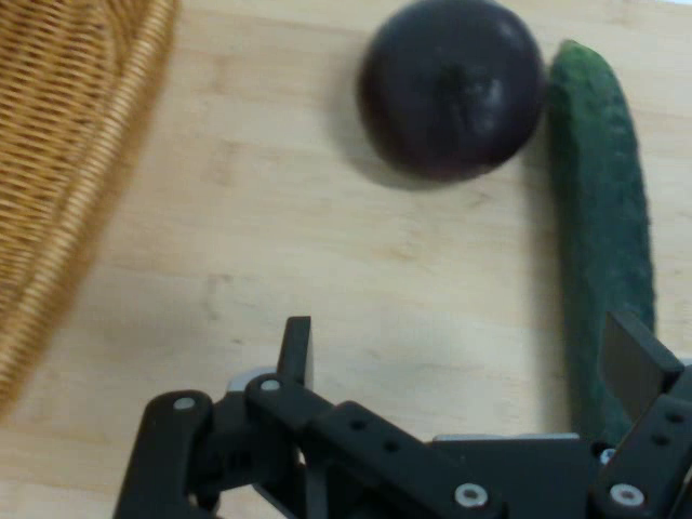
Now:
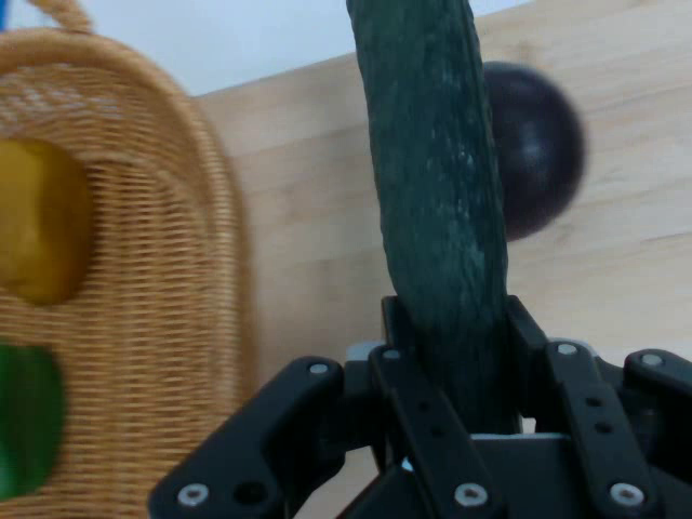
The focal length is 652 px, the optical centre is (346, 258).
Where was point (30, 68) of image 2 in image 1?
out of view
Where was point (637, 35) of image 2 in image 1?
[614, 50]
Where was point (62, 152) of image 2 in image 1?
out of view
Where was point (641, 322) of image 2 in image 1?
[530, 304]
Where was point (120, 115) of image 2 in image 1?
out of view
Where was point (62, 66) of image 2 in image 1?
out of view
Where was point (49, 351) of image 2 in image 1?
out of view
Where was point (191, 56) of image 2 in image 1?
out of view
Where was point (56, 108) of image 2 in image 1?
out of view
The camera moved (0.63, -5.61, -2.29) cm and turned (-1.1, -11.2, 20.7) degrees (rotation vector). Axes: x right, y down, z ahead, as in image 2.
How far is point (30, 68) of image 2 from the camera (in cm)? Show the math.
Same point in image 1: out of view, so can't triangulate
Depth ~ 38.7 cm
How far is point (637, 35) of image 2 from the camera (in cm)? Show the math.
Same point in image 1: (614, 50)
Lens distortion: small
Without the rotation = (614, 50) rotated by (1.1, 11.2, -20.7) degrees = (670, -98)
Shift in y = -98 - 35 = -133 px
Pixels from centre = -98 - 258 = -356 px
Depth = (focal length * move down - pixels from centre * move ahead) / shift = (652 * (-5.61) - (-356) * (-2.29)) / (-133) = (-3657.72 - 815.24) / (-133) = -4472.96 / (-133) = 33.6 cm
